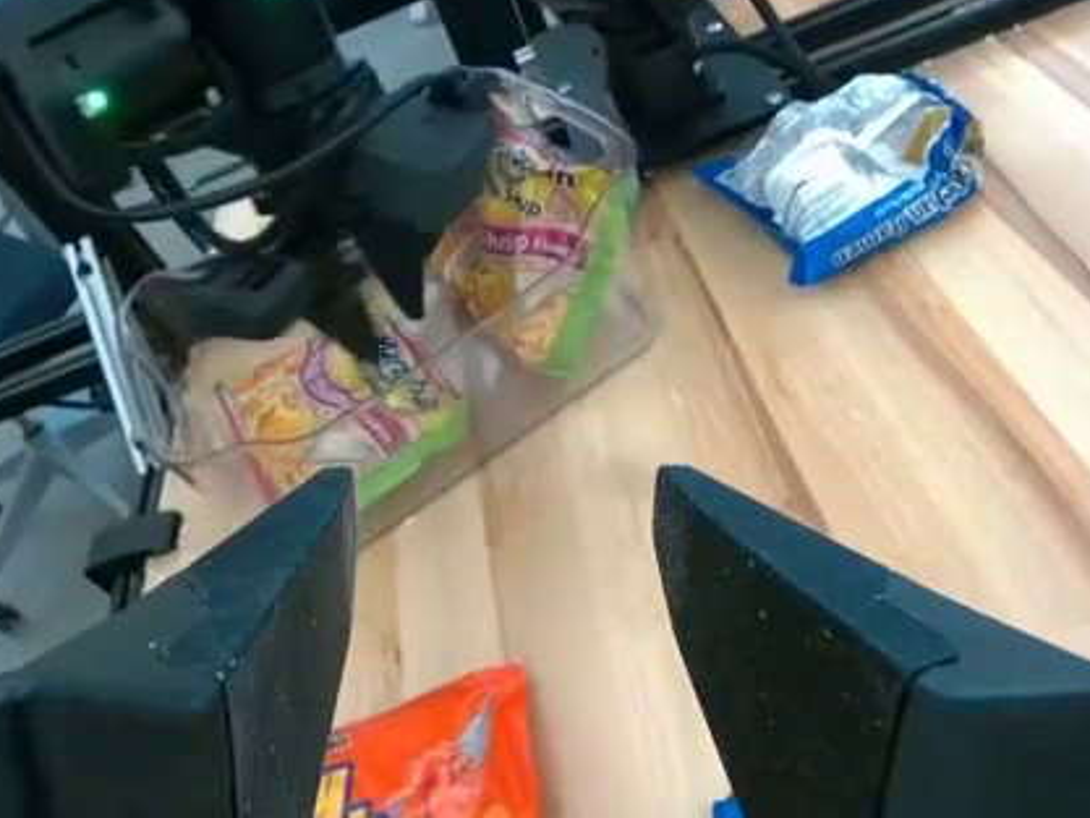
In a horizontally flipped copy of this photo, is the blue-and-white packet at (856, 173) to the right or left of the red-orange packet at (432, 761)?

left

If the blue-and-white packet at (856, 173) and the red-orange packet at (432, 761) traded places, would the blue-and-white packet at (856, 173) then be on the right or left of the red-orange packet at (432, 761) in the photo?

left

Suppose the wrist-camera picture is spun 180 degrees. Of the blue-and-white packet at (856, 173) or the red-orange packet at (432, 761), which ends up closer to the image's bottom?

the blue-and-white packet

